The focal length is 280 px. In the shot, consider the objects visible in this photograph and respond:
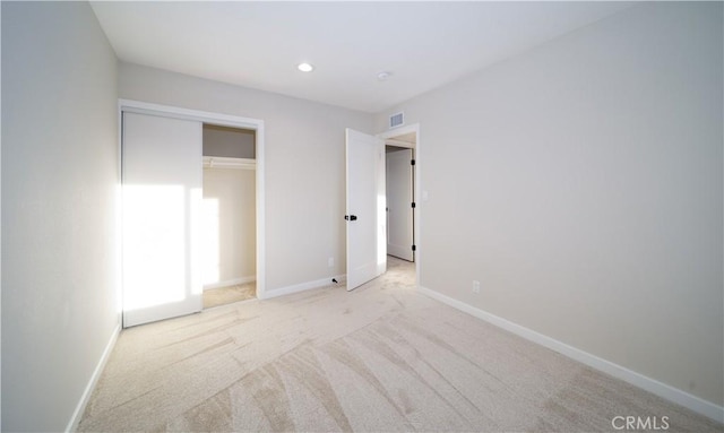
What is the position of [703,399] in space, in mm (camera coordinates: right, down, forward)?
(2019, 1085, 1634)

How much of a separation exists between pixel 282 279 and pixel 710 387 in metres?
3.62

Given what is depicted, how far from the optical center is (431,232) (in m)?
3.45

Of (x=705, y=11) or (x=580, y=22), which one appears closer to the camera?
(x=705, y=11)

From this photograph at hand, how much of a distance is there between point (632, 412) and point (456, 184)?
7.18ft

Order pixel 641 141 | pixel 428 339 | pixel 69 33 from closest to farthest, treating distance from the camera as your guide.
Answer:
pixel 69 33 < pixel 641 141 < pixel 428 339

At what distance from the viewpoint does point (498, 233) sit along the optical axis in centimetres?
271

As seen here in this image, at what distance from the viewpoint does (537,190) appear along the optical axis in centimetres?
240

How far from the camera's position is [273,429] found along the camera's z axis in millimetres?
1507

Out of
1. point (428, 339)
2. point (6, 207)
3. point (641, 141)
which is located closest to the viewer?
point (6, 207)

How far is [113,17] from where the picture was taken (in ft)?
6.56

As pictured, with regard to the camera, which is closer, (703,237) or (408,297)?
(703,237)

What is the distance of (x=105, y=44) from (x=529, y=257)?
3.95 m

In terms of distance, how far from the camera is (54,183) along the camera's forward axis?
136 cm

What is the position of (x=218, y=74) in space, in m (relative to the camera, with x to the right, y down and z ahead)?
(-1.49, -1.49, 2.88)

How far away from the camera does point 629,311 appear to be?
1.92 m

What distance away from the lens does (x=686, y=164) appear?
1.68 meters

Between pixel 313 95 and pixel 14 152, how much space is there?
2880 mm

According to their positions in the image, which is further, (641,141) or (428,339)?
(428,339)

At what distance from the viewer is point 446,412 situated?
1.63 m

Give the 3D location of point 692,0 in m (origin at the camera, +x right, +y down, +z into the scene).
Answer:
(1.95, -1.27, 1.63)

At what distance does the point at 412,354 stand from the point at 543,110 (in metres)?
2.31

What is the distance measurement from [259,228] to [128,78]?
6.28 feet
